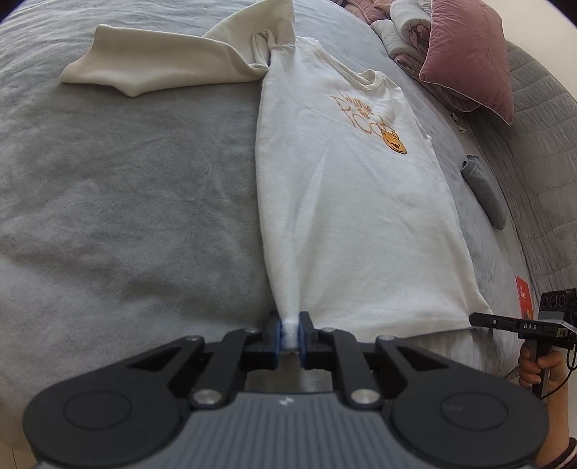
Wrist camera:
Tell me the distance from the camera to pixel (298, 255). Use cm. No need to be exact.
Roughly 17 cm.
Estimate the distance from the camera to pixel (383, 114). Use cm. No need to be exact.
I'd say 38 cm.
How far from the camera would you say pixel (141, 281) is (cm)? No need to be exact.
About 12 cm.
Work out how far pixel (394, 308) is from the camera's viewpoint. Use cm. No need to be exact.
That's 20 cm.
From this vantage point, how far off is pixel (378, 332) (cm)? No need to be exact.
Pixel (378, 332) sits about 18 cm away.
I need to know which is nearer the camera, pixel (453, 341) or pixel (271, 207).
Pixel (271, 207), it seems.
I'd like to know the distance between pixel (378, 332) and pixel (453, 341). Use cm. No need to be exact.
About 15 cm.
